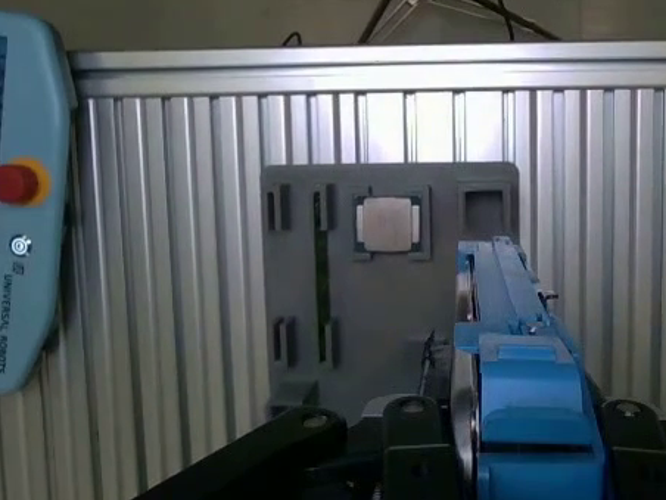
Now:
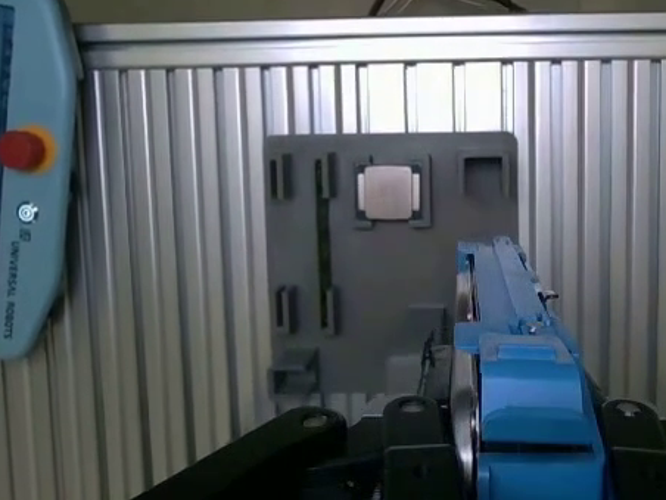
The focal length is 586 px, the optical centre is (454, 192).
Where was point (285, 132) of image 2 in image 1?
[282, 161]
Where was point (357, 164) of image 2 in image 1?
[356, 195]
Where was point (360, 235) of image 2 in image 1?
[359, 267]
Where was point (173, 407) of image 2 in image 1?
[169, 441]
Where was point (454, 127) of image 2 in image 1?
[454, 157]
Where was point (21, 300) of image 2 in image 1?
[14, 333]
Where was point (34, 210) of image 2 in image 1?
[27, 242]
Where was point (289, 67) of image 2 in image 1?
[287, 95]
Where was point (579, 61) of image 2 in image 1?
[582, 90]
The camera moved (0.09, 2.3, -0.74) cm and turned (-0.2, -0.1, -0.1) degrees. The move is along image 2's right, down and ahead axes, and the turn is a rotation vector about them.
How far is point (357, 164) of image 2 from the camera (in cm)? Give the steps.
Same point in image 1: (356, 195)
Lens distortion: small
With the camera's turn undone = (356, 195) rotated by (0.2, 0.1, 0.1) degrees = (357, 193)
Disparity in y = 193 - 164 = 29 px
Pixels from centre = 193 - 192 = 1 px
Depth = (focal length × move down - pixels from centre × move ahead) / disparity = (586 × 2.3 - 1 × (-0.74)) / 29 = (1347.8 - (-0.74)) / 29 = 1348.54 / 29 = 46.5 cm
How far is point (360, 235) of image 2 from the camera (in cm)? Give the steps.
Same point in image 1: (359, 267)
Lens distortion: small
With the camera's turn undone = (359, 267) rotated by (0.2, 0.1, 0.1) degrees = (360, 265)
Disparity in y = 265 - 235 = 30 px
Pixels from centre = 265 - 192 = 73 px
Depth = (focal length × move down - pixels from centre × move ahead) / disparity = (586 × 2.3 - 73 × (-0.74)) / 30 = (1347.8 - (-54.02)) / 30 = 1401.82 / 30 = 46.7 cm
